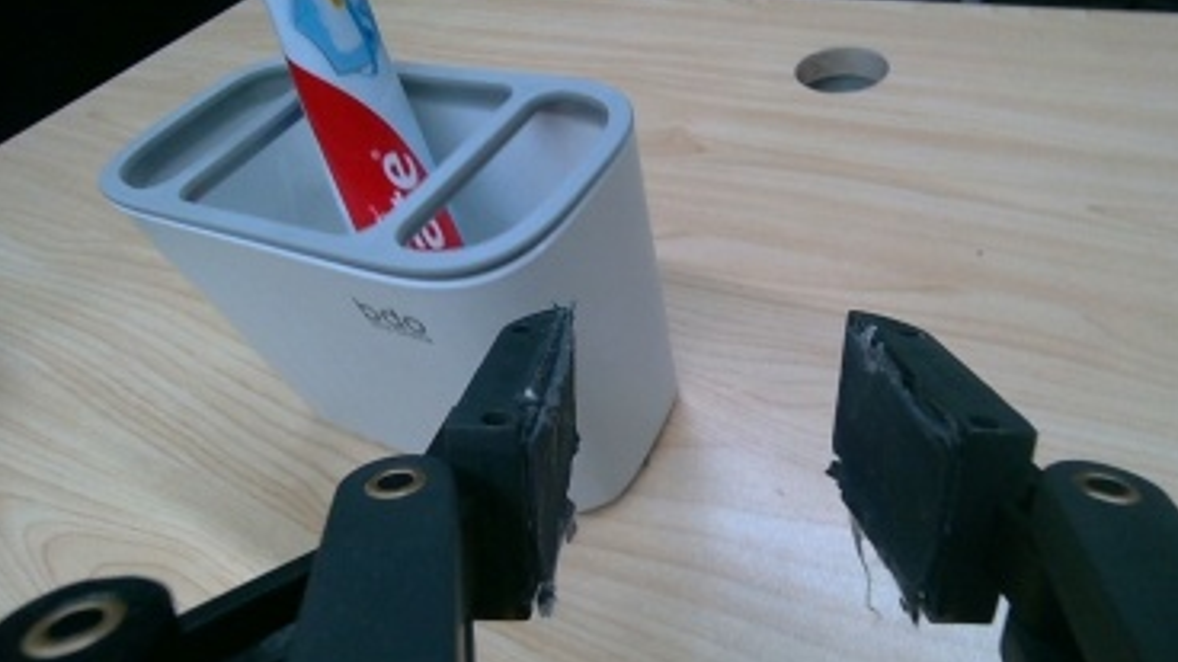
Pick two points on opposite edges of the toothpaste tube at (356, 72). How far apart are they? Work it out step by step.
True size ~ 2.5 cm
Opposite edges: (300, 96), (389, 59)
Apparent size = sqrt((389 - 300)**2 + (96 - 59)**2) = 96 px
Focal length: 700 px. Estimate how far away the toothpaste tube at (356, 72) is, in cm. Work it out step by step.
Distance from the camera = focal length * true size / apparent size = 700 * 2.5 / 96 = 18.2 cm
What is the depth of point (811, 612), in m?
0.195
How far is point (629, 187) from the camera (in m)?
0.170
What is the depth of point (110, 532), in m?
0.253
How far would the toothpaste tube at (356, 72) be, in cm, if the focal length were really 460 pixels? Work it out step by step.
Distance from the camera = focal length * true size / apparent size = 460 * 2.5 / 96 = 12.0 cm
